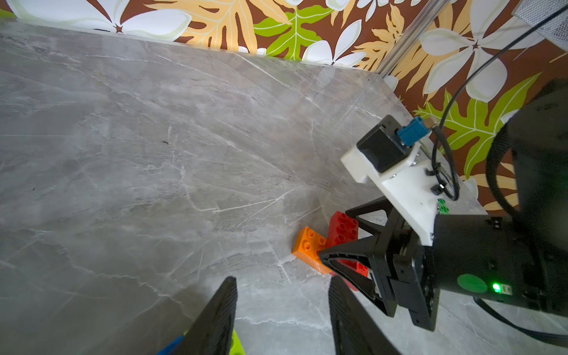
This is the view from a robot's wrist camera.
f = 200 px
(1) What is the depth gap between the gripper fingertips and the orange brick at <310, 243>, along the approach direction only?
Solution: 12.0 cm
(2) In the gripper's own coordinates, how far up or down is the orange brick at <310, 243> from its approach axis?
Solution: 9.2 cm down
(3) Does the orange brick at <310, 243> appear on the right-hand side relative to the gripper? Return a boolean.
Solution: true
